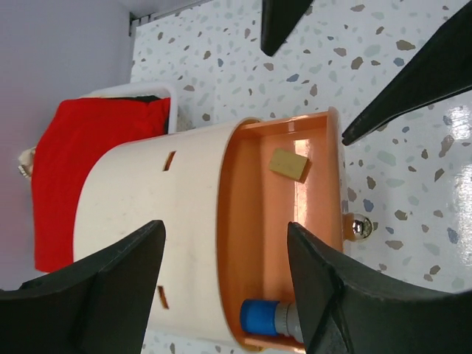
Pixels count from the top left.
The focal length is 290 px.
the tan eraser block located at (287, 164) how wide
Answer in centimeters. around 2.2 centimetres
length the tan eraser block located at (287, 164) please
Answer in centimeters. around 3.2 centimetres
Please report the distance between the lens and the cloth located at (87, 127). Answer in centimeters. around 48.3 centimetres
